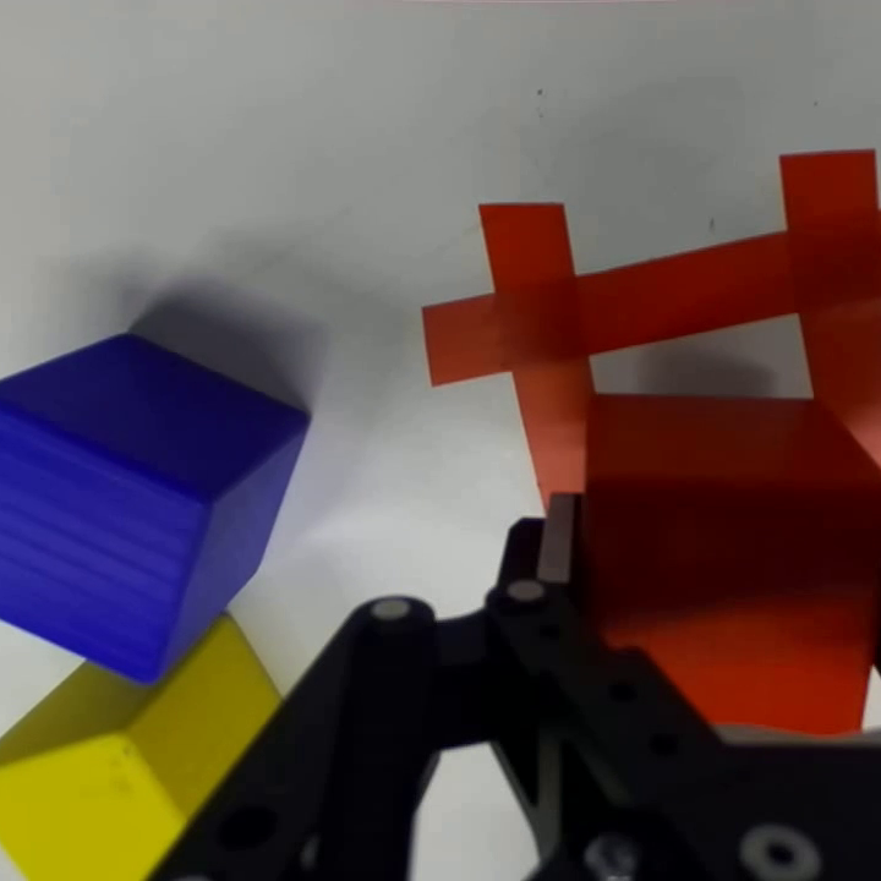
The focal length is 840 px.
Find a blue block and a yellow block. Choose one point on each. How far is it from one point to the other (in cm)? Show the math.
Blue block: at (126, 457), depth: about 16.0 cm
Yellow block: at (94, 778), depth: about 18.7 cm
Offset in the image plane: about 7.5 cm
Depth offset = 18.7 - 16.0 = 2.7 cm
Distance = sqrt(offset in the image plane^2 + depth offset^2) = sqrt(7.5^2 + 2.7^2) = 8.0 cm
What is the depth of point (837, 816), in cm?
7.8
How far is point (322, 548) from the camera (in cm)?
21.7
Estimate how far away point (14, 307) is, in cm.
20.5
